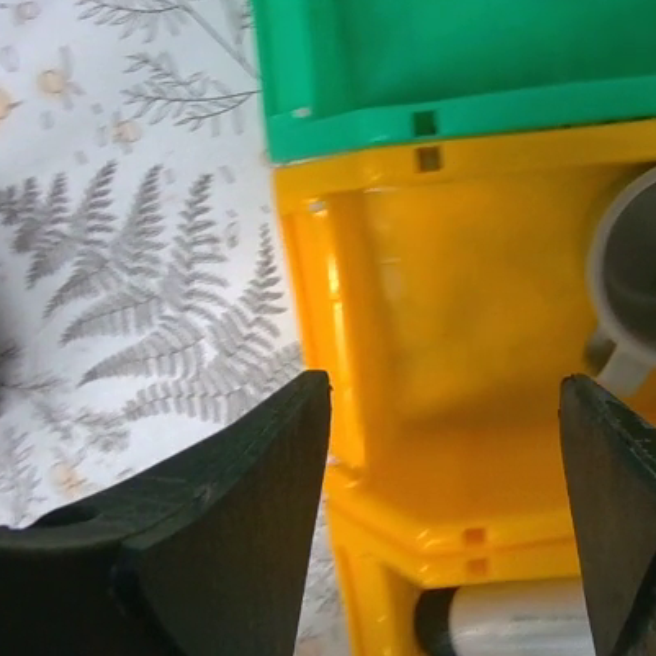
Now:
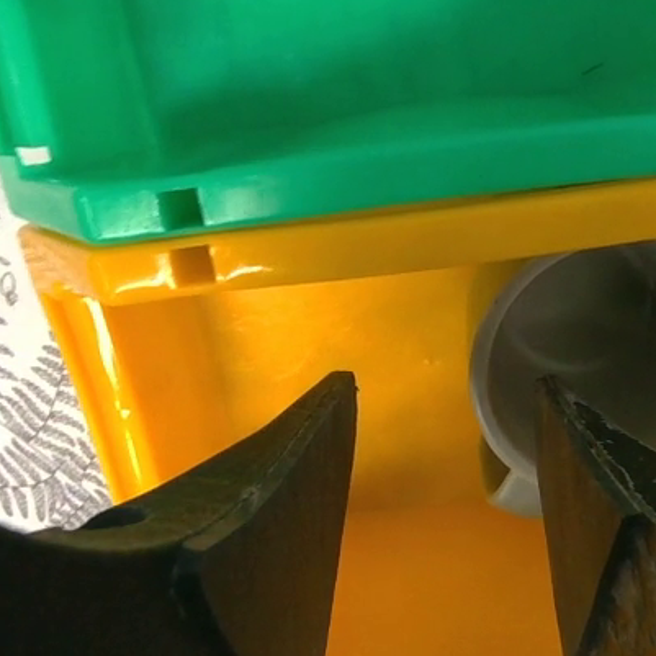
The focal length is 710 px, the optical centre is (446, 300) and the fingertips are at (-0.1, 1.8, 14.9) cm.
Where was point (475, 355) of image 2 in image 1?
[593, 255]
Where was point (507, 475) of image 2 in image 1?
[613, 352]
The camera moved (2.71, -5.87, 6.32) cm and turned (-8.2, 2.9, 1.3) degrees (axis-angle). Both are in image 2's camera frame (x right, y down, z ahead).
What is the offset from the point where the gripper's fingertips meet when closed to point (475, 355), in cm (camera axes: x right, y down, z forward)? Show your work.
In image 1: (593, 255)
Lens distortion: small
With the camera's turn undone = (593, 255) rotated by (8.2, -2.9, -1.3) degrees = (556, 149)
Shift in y = 149 − 355 = -206 px
Pixels from centre = 149 − 300 = -151 px
Depth = (focal length × move down − pixels from centre × move ahead) ÷ shift = (710 × (-5.87) − (-151) × 6.32) ÷ (-206) = (-4167.7 − (-954.32)) ÷ (-206) = -3213.38 ÷ (-206) = 15.6 cm
Right of the camera = (x − centre x) × depth ÷ focal length = (475 − 446) × 15.6 ÷ 710 = 0.6 cm
Down from the camera = (y − centre y) × depth ÷ focal length = (355 − 300) × 15.6 ÷ 710 = 1.2 cm
From the fingertips = (right, down, depth) − fingertips = (0.6, 1.2, 15.6) − (-0.1, 1.8, 14.9) = (0.7, -0.6, 0.7) cm
Would closing now pinch that exact spot? maybe
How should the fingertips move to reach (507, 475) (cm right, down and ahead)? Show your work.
In image 1: (613, 352)
Lens distortion: small
With the camera's turn undone = (613, 352) rotated by (8.2, -2.9, -1.3) degrees = (575, 247)
Shift in y = 247 − 475 = -228 px
Pixels from centre = 247 − 300 = -53 px
Depth = (focal length × move down − pixels from centre × move ahead) ÷ shift = (710 × (-5.87) − (-53) × 6.32) ÷ (-228) = (-4167.7 − (-334.96)) ÷ (-228) = -3832.74 ÷ (-228) = 16.8 cm
Right of the camera = (x − centre x) × depth ÷ focal length = (507 − 446) × 16.8 ÷ 710 = 1.4 cm
Down from the camera = (y − centre y) × depth ÷ focal length = (475 − 300) × 16.8 ÷ 710 = 4.1 cm
From the fingertips = (right, down, depth) − fingertips = (1.4, 4.1, 16.8) − (-0.1, 1.8, 14.9) = (1.5, 2.3, 1.9) cm
Would closing now pinch that exact spot? no
